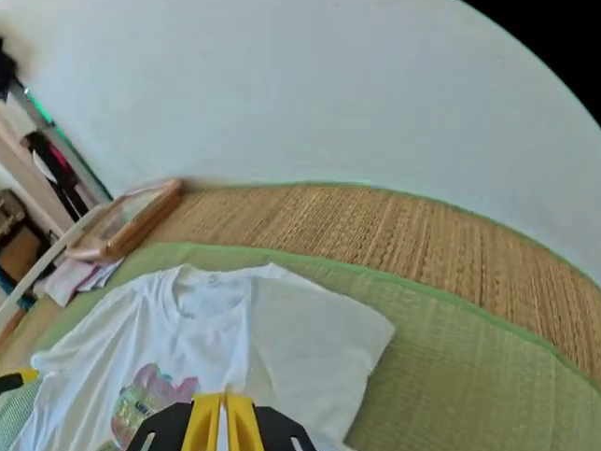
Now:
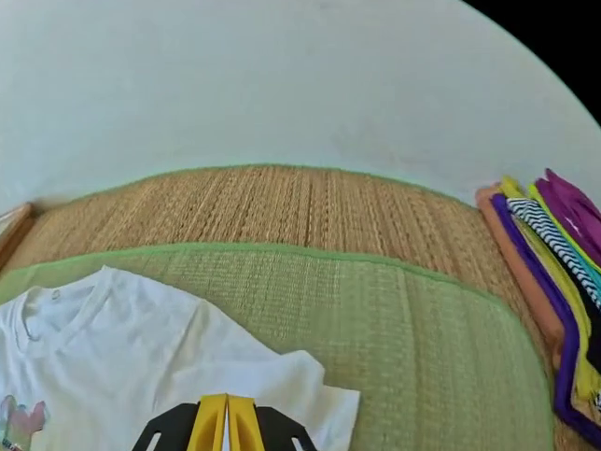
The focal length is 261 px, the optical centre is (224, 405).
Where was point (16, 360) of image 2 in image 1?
[163, 331]
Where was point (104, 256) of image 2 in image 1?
[273, 254]
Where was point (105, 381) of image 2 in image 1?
[276, 387]
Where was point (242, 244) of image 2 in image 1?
[422, 285]
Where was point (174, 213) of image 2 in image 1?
[349, 230]
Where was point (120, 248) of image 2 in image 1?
[292, 252]
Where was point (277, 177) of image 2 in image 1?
[450, 220]
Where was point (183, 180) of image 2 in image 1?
[354, 196]
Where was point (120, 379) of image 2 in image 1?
[293, 390]
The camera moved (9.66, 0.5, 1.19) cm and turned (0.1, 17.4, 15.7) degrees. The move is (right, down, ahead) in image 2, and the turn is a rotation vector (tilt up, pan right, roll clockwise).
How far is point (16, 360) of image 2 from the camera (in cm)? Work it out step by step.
Same point in image 1: (163, 331)
Lens distortion: too large to triangulate
Estimated depth ≈ 33.1 cm
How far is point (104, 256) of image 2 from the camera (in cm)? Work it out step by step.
Same point in image 1: (273, 254)
Lens distortion: too large to triangulate
Estimated depth ≈ 36.7 cm
